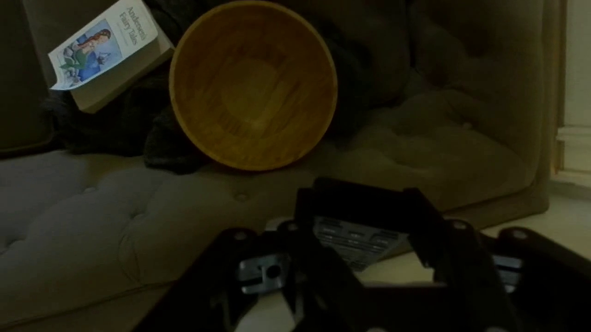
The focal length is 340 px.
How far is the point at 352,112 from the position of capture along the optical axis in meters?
0.719

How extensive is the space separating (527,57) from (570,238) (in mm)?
376

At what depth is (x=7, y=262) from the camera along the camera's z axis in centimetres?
43.0

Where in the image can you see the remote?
[355, 203]

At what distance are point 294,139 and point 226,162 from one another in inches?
5.63

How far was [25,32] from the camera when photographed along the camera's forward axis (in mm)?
610

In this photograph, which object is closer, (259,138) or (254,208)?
(254,208)

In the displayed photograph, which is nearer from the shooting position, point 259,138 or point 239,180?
point 239,180

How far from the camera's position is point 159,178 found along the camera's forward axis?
22.94 inches

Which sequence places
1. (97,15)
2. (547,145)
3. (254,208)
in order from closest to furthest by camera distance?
(254,208) < (97,15) < (547,145)

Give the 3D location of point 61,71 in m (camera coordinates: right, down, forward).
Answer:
(-0.409, -0.167, 0.586)

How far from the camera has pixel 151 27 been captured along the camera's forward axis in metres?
0.559

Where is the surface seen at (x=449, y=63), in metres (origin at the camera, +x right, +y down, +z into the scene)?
(0.351, -0.244, 0.787)

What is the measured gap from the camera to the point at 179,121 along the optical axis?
539 millimetres

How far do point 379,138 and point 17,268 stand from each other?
0.640m

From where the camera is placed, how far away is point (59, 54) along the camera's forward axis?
1.949 feet

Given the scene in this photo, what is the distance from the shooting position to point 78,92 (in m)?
0.583

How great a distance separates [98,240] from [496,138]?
742mm
